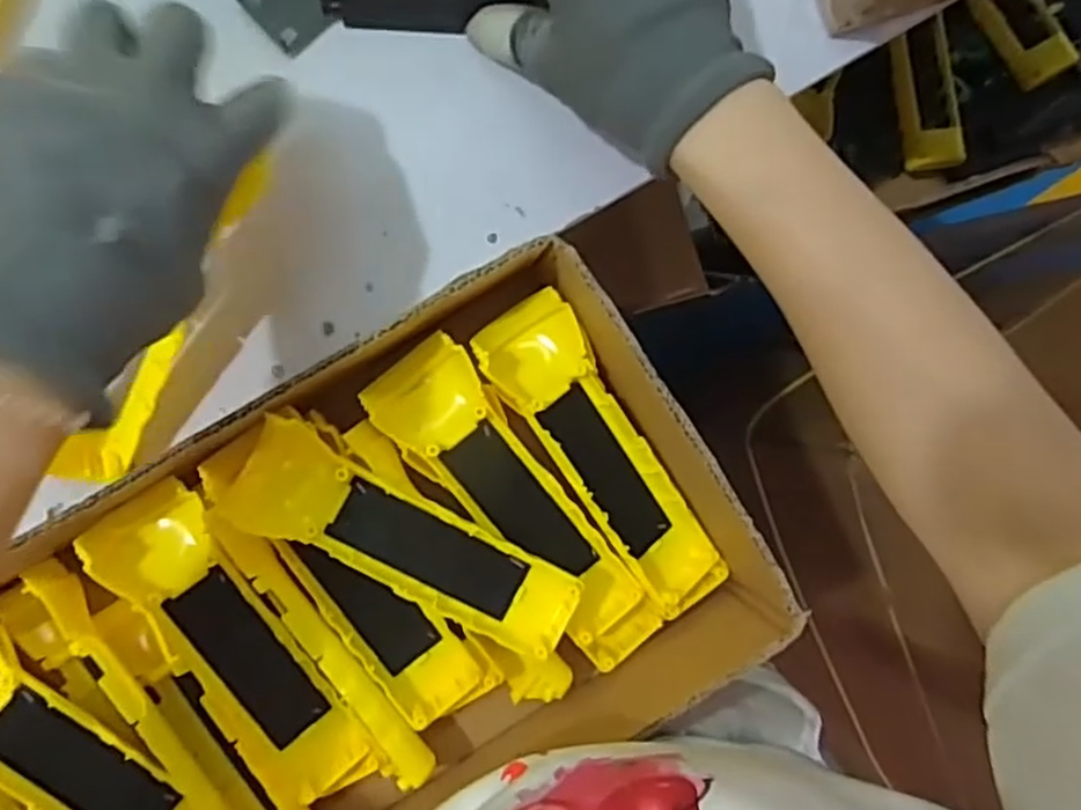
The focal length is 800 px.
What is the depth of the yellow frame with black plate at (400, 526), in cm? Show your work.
Opposite edges: (245, 461), (563, 630)
Real size ≈ 16.6 cm
Size in pixels = √((563 - 245)² + (630 - 461)²) = 360 px
Distance = focal length · real size / size in pixels = 800 · 16.6 / 360 = 36.9 cm
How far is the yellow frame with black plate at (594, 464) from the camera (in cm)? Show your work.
Opposite edges: (506, 311), (698, 601)
Real size ≈ 17.0 cm
Size in pixels = √((698 - 506)² + (601 - 311)²) = 348 px
Distance = focal length · real size / size in pixels = 800 · 17.0 / 348 = 39.1 cm
